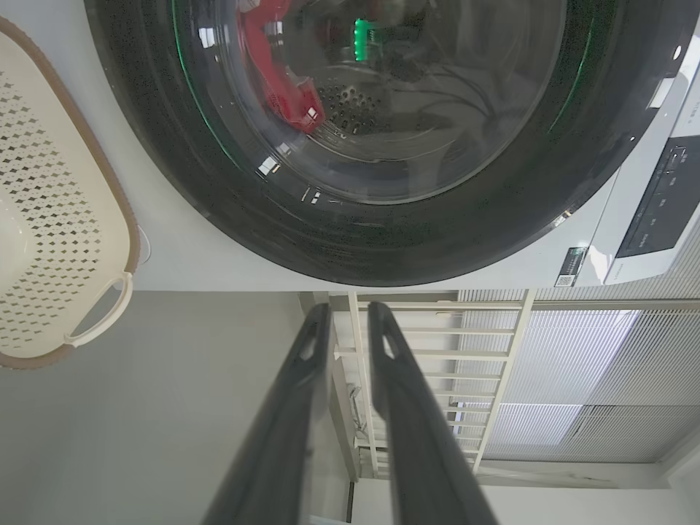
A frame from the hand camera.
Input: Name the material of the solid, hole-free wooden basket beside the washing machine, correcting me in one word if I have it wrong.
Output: Plastic
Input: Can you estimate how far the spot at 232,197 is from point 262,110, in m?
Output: Approximately 0.100 m.
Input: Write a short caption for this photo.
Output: Gripper facing a front-loading washing machine
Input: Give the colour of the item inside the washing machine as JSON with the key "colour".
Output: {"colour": "red"}
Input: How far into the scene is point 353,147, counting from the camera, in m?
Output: Approximately 0.434 m.
